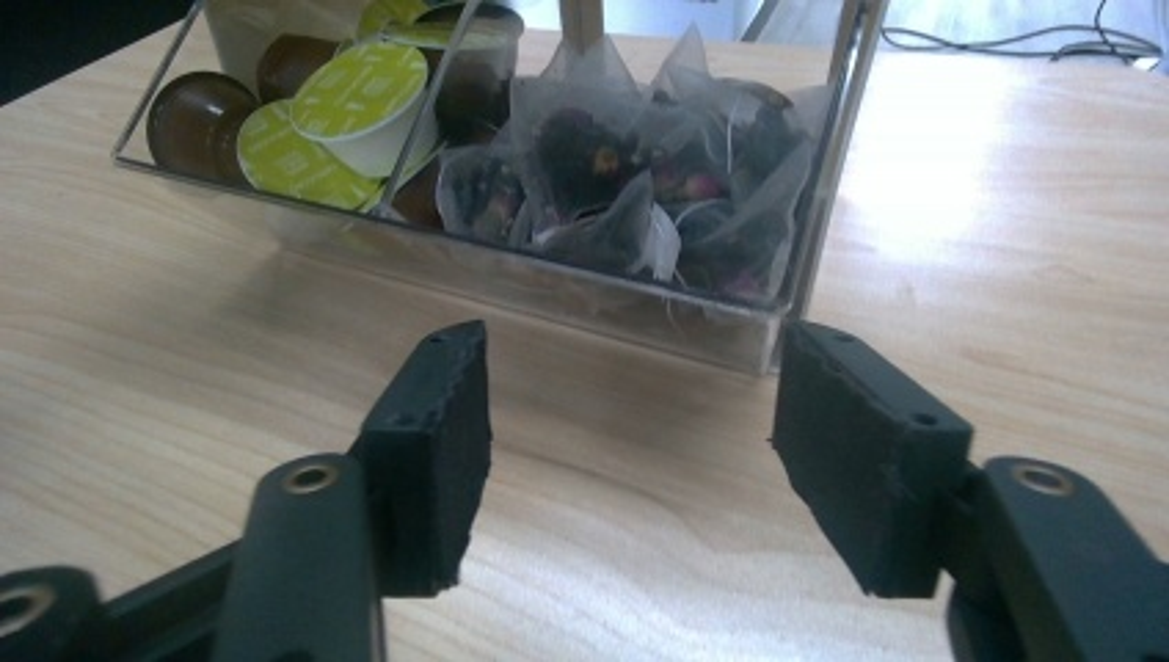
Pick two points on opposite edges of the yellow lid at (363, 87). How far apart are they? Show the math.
True size ~ 5.3 cm
Edge pixels: (296, 128), (421, 52)
Apparent size = sqrt((421 - 296)**2 + (128 - 52)**2) = 146 px
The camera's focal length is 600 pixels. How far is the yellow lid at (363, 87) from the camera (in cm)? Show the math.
Depth = focal length * true size / apparent size = 600 * 5.3 / 146 = 21.8 cm
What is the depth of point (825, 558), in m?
0.183
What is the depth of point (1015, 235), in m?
0.269
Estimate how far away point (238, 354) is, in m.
0.264
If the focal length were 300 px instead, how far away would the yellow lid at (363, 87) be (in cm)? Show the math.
Depth = focal length * true size / apparent size = 300 * 5.3 / 146 = 10.9 cm
